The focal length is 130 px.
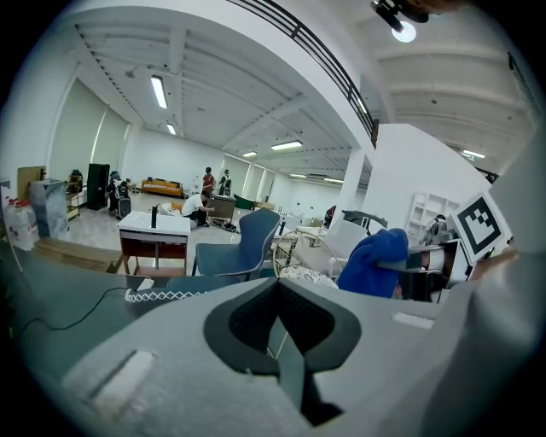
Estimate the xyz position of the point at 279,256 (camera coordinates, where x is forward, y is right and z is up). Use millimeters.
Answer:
(1964, 71, -662)

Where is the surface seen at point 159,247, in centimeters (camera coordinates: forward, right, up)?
(99.2, -112.4, -32.9)

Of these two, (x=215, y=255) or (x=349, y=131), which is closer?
(x=215, y=255)

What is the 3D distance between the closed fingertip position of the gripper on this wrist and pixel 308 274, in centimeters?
86.1

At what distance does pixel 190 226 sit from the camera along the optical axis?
8.199ft

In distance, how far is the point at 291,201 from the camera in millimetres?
6142

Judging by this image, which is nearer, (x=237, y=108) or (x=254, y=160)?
(x=237, y=108)

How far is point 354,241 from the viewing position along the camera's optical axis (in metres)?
1.14

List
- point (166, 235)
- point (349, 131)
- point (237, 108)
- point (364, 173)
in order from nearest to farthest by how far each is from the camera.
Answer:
1. point (166, 235)
2. point (349, 131)
3. point (237, 108)
4. point (364, 173)

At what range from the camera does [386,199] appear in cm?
240.5

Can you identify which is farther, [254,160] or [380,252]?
[254,160]

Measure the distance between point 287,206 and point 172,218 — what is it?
17.641 ft

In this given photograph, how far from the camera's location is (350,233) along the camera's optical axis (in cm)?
123.5

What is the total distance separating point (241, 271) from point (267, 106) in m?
2.78

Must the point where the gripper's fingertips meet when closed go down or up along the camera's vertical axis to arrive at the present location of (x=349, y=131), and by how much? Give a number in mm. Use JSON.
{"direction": "up", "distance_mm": 1433}

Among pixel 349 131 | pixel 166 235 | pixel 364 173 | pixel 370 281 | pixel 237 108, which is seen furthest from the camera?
pixel 364 173

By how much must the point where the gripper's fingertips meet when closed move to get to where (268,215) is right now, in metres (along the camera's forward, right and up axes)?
(0.856, -0.057, 0.045)

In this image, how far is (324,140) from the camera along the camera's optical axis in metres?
2.80

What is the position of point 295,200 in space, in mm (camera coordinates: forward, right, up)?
(6128, 1000, 691)

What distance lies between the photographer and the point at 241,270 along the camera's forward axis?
30.37 inches

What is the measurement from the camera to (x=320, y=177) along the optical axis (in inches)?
208.77

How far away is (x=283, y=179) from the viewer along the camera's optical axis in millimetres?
5909

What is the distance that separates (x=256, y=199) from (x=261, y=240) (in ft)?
16.51

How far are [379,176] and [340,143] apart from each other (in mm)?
1233

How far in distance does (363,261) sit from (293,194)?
19.921ft

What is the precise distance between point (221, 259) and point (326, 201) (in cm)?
545.3

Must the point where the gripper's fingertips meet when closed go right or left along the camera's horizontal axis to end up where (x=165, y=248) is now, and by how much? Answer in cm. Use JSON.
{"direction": "left", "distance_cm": 109.9}
